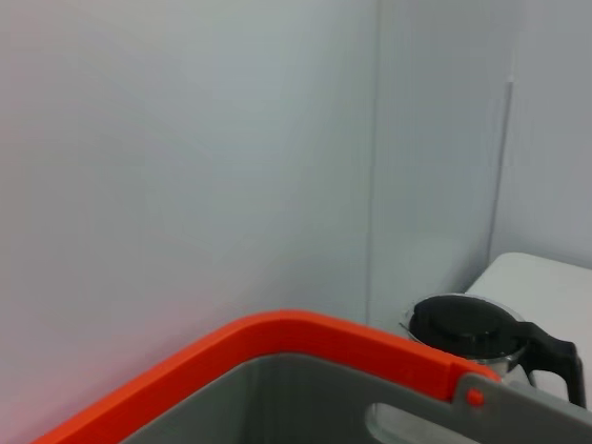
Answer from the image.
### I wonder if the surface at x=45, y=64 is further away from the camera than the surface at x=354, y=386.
no

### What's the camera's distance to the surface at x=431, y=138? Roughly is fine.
I'd estimate 57 cm.

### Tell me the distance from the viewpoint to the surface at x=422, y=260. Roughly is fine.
It's 62 cm away.

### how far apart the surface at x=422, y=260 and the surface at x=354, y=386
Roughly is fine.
Just about 29 cm.

